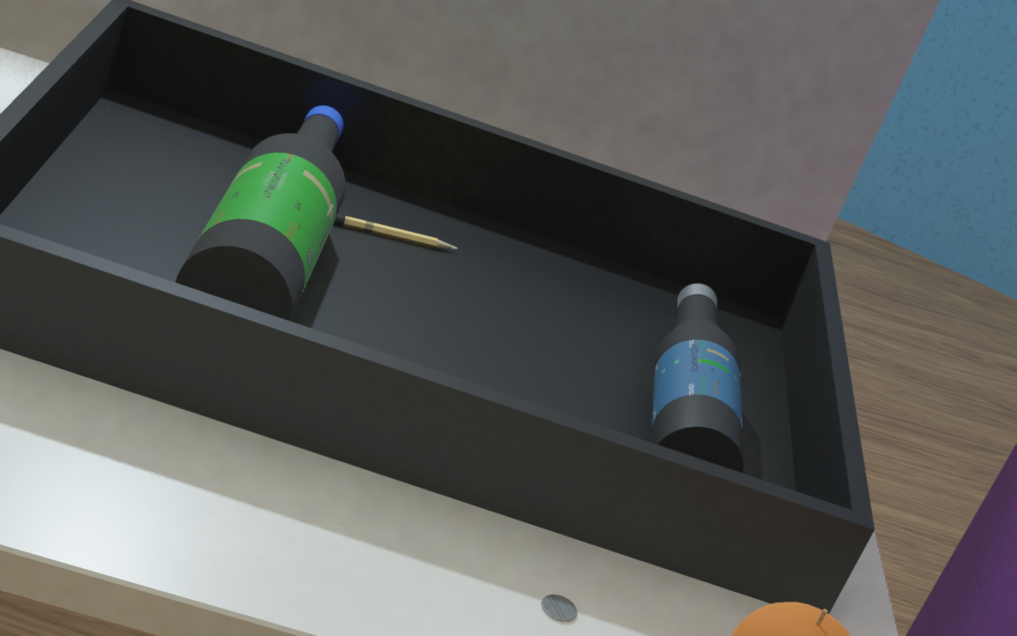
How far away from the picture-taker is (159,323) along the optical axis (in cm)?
100.8

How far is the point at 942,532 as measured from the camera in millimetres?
2449

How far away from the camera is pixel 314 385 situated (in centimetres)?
101.8

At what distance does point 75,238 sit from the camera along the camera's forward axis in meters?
1.155

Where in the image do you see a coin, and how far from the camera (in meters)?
[558, 608], 0.985 meters

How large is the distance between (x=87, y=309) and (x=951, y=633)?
34.39 inches

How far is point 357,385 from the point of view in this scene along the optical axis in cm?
101.5

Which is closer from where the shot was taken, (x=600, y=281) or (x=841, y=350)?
(x=841, y=350)

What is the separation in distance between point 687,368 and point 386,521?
26.1 centimetres

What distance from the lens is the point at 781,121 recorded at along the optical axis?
1493 millimetres

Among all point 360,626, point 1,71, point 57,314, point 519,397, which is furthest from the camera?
point 1,71

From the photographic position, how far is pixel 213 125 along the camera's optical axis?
1365mm

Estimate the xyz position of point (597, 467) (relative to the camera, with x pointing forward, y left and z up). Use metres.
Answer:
(1.025, -0.054, -0.090)

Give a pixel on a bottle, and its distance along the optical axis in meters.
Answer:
(698, 385), 1.137 meters

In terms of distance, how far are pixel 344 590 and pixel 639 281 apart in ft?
1.669

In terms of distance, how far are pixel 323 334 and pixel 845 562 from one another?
0.346 meters

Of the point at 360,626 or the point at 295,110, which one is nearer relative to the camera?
the point at 360,626

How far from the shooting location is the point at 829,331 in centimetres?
123.9

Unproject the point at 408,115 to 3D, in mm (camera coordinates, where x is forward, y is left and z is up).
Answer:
(1347, 79, 160)
